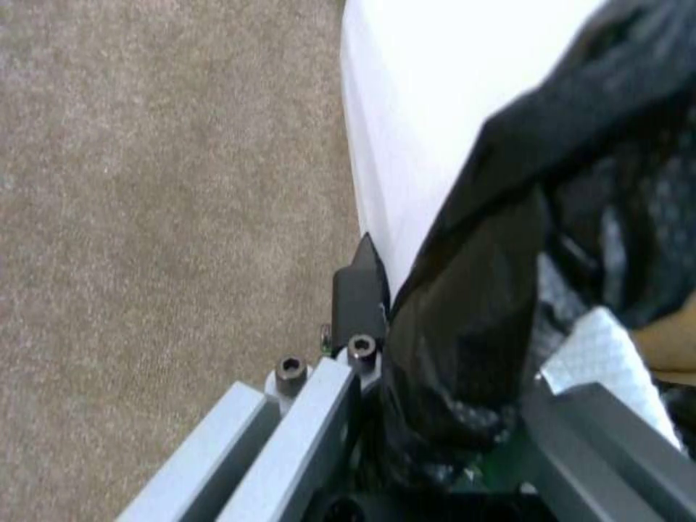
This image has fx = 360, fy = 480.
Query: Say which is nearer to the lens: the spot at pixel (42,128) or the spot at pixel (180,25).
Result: That's the spot at pixel (42,128).
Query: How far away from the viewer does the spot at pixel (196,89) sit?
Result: 14 inches, roughly.
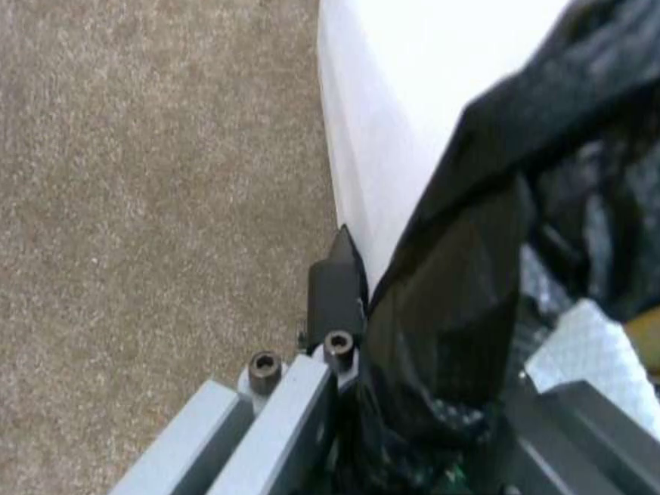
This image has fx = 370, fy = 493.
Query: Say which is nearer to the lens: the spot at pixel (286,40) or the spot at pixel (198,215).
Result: That's the spot at pixel (198,215).
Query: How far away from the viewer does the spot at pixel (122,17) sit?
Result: 11 inches, roughly.
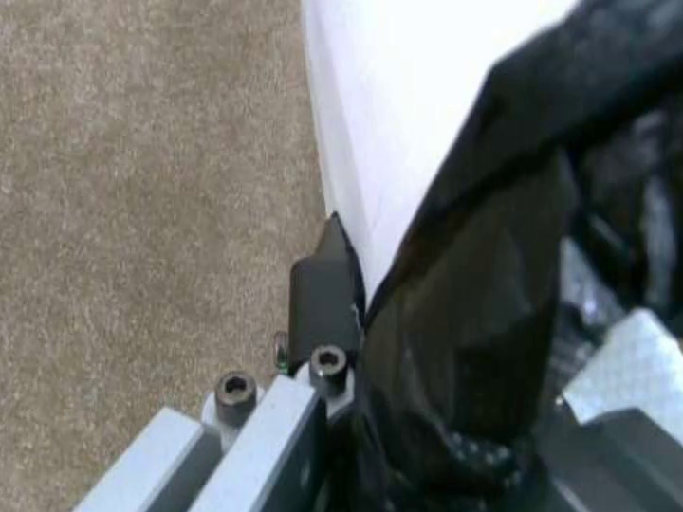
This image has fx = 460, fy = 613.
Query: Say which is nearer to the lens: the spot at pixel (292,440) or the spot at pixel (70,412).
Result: That's the spot at pixel (292,440).
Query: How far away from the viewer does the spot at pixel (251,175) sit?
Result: 14 inches, roughly.
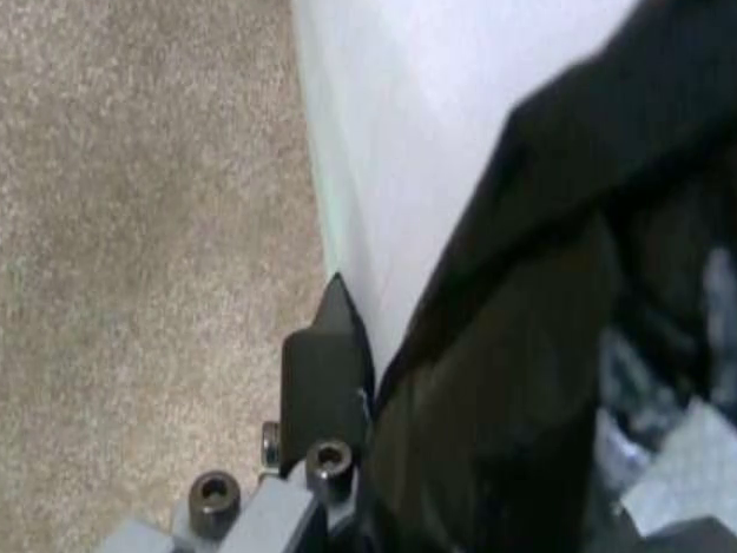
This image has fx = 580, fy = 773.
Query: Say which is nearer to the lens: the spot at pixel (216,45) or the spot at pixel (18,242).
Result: That's the spot at pixel (18,242).
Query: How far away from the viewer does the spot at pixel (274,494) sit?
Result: 3 inches, roughly.
